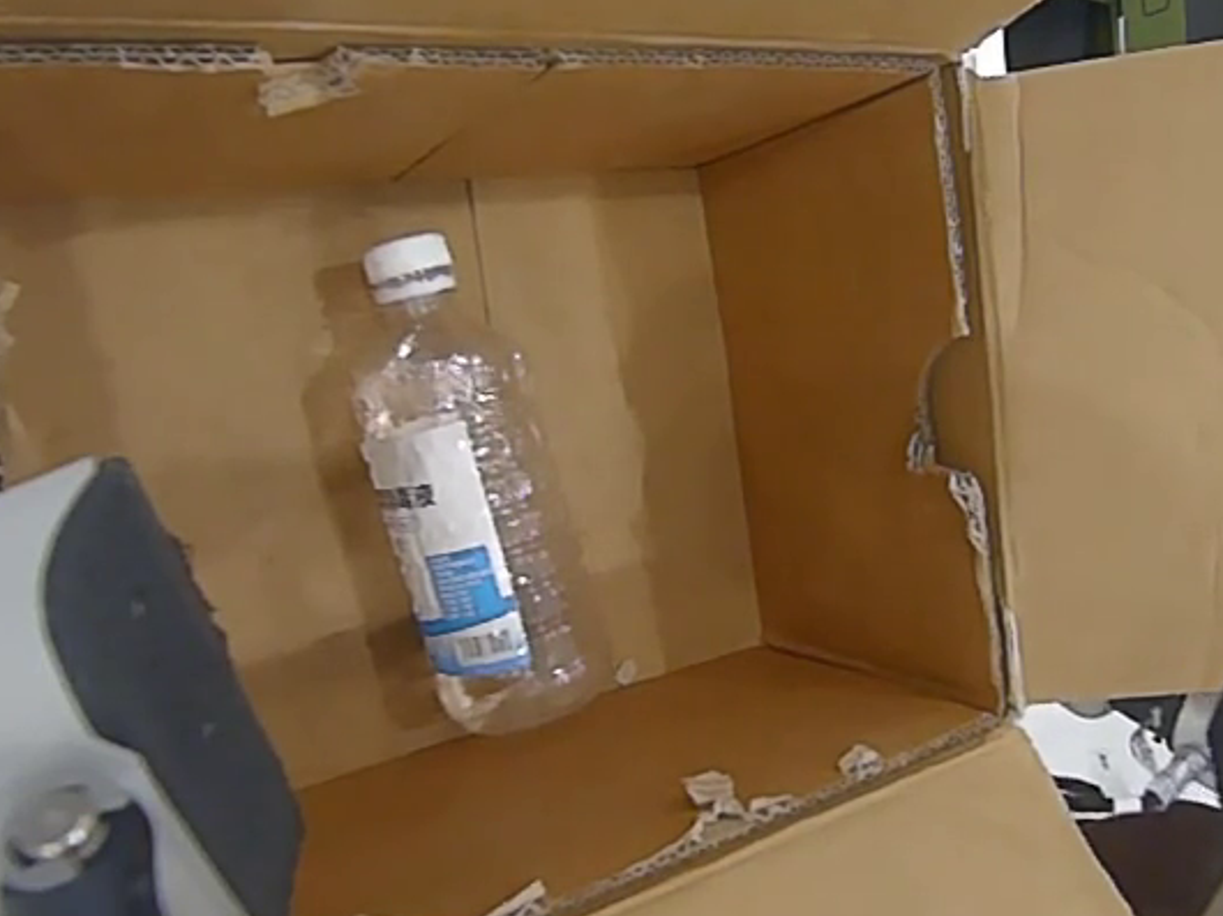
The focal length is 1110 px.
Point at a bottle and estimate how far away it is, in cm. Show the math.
Location: (448, 416)
Endpoints: (394, 241), (534, 724)
Apparent size = sqrt((534 - 394)^2 + (724 - 241)^2) = 503 px
Actual size ≈ 18.2 cm
Distance from the camera = focal length * actual size / apparent size = 1110 * 18.2 / 503 = 40.2 cm
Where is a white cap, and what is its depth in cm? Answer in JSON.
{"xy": [418, 264], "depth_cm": 38.6}
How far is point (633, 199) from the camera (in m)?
0.478
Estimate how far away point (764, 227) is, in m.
0.463
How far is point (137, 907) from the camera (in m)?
0.075
